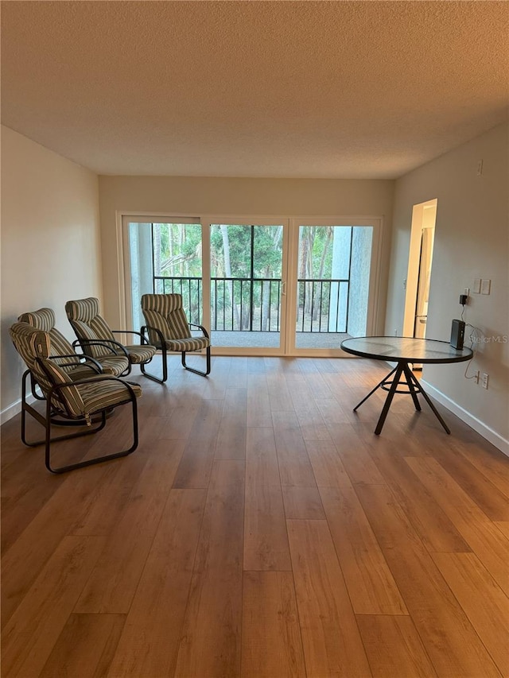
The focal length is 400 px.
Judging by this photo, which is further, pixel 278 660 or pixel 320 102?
pixel 320 102

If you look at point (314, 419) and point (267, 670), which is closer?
point (267, 670)

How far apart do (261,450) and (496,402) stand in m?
1.81

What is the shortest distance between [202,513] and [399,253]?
165 inches

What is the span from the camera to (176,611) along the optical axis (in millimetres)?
1571

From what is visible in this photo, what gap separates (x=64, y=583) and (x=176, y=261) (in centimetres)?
476

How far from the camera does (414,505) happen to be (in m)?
2.26

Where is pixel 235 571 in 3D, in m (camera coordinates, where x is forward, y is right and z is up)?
(1.78, -0.08, -1.03)

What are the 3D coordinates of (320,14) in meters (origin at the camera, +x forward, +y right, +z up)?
(1.65, 0.27, 1.33)

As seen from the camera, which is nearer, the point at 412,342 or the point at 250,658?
the point at 250,658

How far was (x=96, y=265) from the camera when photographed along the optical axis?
526 cm

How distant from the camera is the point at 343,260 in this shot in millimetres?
6195

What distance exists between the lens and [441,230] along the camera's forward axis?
12.9ft

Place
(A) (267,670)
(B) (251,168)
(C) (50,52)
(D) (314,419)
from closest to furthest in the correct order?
1. (A) (267,670)
2. (C) (50,52)
3. (D) (314,419)
4. (B) (251,168)

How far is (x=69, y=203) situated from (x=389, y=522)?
434cm

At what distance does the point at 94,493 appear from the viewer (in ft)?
7.66

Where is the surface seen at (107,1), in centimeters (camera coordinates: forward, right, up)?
(159, -58, 133)

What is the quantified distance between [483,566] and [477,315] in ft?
6.79

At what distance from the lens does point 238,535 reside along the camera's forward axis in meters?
2.01

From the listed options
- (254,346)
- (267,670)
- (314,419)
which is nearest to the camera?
(267,670)

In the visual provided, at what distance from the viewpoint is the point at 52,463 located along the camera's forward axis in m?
2.66

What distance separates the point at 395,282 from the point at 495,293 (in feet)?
7.32

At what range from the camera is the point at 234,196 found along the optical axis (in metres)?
5.35
